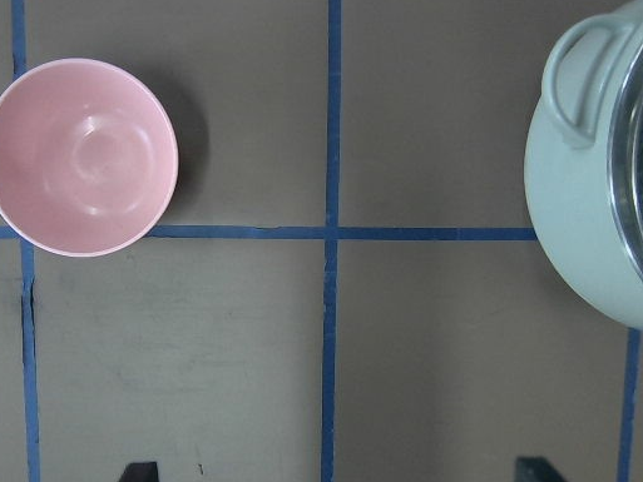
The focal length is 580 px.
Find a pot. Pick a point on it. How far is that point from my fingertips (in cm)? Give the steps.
Where the fingertips would meet: at (331, 472), depth ~ 16.0 cm
Pot: at (604, 149), depth ~ 31.4 cm
Forward = object depth - fingertip depth = 31.4 - 16.0 = 15.4 cm
Right of the fingertips ~ 15.9 cm
Down from the fingertips ~ -11.9 cm
Total distance = sqrt(forward**2 + right**2 + down**2) = sqrt(15.4**2 + 15.9**2 + (-11.9)**2) = 25.1 cm
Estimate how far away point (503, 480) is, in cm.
46.9
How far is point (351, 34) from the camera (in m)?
0.436
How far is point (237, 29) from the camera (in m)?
0.437
